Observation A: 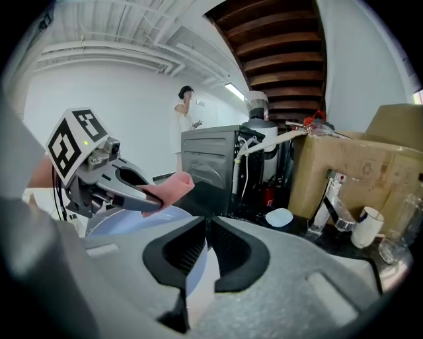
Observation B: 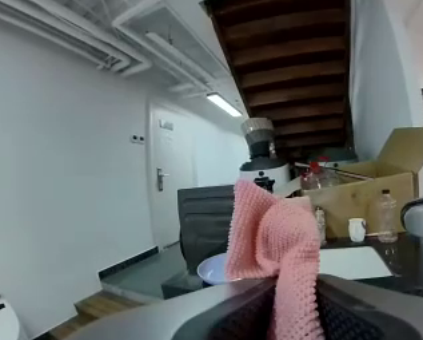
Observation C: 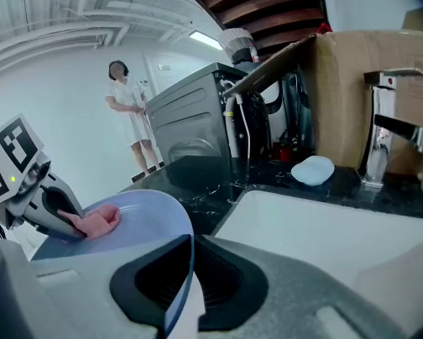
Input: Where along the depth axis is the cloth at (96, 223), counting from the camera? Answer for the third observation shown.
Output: roughly 0.14 m
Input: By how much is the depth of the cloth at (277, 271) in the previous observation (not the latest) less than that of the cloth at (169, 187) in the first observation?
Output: 0.06 m
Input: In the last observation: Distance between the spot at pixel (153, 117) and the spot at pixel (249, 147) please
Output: roughly 0.56 m
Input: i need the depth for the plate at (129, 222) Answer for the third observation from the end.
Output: roughly 0.19 m
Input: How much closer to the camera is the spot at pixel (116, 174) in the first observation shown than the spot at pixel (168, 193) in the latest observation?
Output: 0.12 m
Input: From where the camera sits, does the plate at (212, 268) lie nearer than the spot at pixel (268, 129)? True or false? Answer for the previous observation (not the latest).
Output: true
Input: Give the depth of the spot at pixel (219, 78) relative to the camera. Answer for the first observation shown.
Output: roughly 1.95 m
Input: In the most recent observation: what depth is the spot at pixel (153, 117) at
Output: roughly 0.68 m
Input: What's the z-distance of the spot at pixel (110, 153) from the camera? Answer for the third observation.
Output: roughly 1.45 m
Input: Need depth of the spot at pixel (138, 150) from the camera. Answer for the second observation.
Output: roughly 2.74 m
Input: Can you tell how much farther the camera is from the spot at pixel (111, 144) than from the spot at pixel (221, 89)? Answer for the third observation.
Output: roughly 1.02 m
